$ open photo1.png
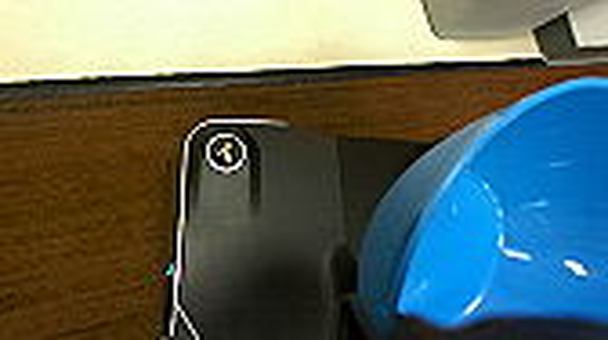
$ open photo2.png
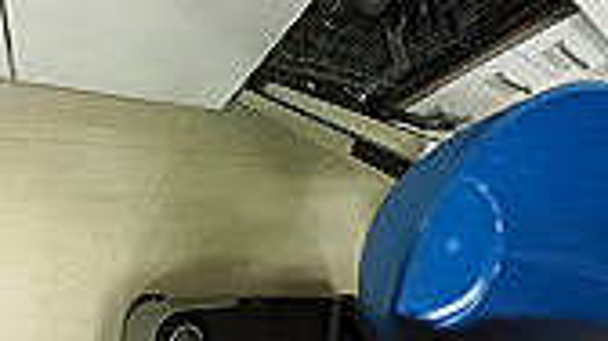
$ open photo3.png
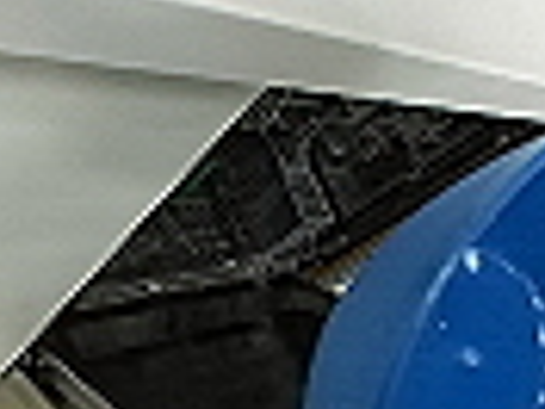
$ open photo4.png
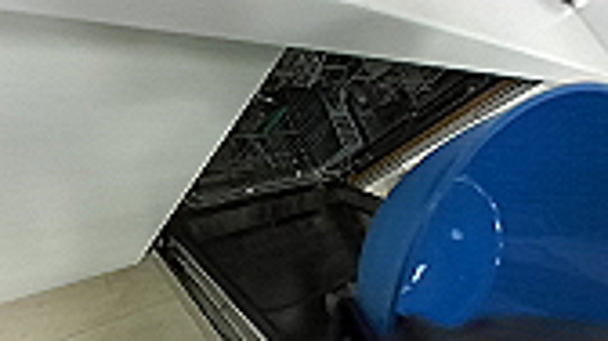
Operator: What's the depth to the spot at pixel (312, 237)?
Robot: Approx. 82.3 centimeters
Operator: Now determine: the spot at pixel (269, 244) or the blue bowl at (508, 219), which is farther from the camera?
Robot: The spot at pixel (269, 244)
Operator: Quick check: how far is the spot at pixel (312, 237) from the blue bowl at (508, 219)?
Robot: Approx. 64.0 centimeters
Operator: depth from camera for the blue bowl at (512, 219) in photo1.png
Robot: Approx. 18.0 centimeters
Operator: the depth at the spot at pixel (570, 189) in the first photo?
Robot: Approx. 16.3 centimeters
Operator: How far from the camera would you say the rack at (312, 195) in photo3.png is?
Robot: Approx. 94.8 centimeters
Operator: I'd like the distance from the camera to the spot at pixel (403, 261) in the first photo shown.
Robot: Approx. 10.9 centimeters
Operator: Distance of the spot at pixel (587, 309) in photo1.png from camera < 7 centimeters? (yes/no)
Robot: No
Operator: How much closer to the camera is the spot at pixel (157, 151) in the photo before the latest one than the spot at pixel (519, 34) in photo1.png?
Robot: 66.1 centimeters
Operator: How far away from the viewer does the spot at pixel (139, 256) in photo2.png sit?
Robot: Approx. 85.5 centimeters
